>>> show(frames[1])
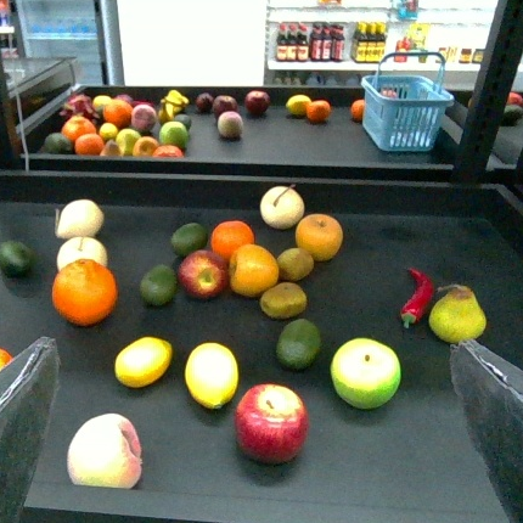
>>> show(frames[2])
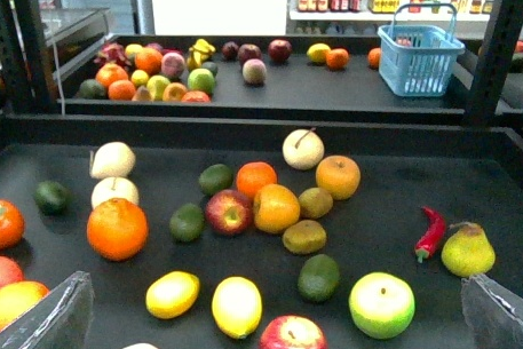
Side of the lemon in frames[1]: left.
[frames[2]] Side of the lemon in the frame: left.
